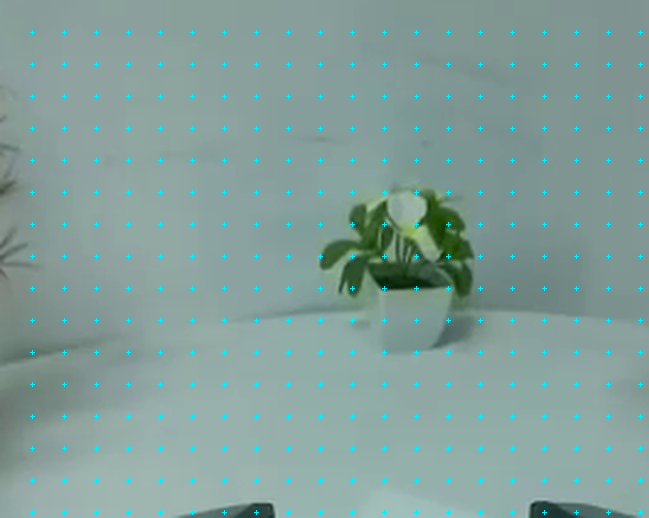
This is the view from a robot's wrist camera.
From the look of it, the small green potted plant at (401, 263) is 0.310 metres from the camera.
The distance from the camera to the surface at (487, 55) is 0.371 metres.
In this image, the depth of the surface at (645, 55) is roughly 0.427 metres.
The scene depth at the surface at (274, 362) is 0.321 metres.
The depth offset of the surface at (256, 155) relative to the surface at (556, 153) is -0.094 metres.
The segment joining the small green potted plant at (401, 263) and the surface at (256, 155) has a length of 0.164 metres.
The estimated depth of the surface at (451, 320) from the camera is 0.400 metres.
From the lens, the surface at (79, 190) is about 0.308 metres away.
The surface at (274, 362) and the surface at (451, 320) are 0.206 metres apart.
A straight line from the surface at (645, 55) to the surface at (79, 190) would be 0.750 metres long.
